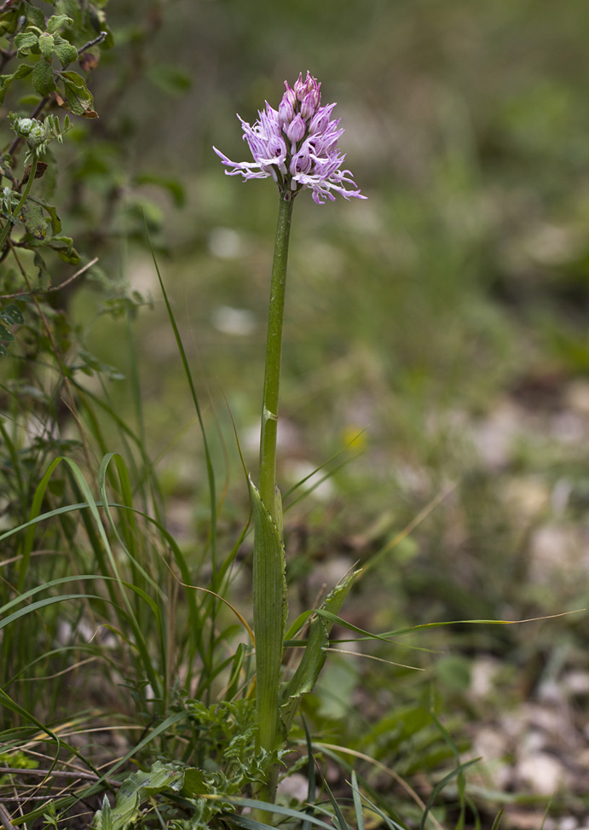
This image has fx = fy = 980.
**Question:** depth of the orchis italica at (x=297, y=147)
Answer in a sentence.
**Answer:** I'd estimate 39.5 cm.

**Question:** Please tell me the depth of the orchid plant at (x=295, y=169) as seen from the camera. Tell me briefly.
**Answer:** About 39.4 cm.

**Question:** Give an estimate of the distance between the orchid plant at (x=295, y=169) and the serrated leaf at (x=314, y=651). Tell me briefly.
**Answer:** Best guess: 19.8 cm.

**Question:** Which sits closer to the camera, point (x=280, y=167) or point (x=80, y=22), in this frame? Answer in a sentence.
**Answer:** The closer one is point (x=280, y=167).

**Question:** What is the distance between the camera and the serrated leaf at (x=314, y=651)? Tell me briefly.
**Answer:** Looks like 41.2 cm.

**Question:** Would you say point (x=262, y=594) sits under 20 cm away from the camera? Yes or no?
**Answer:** No

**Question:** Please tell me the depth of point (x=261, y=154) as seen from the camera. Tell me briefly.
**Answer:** 39.9 cm or so.

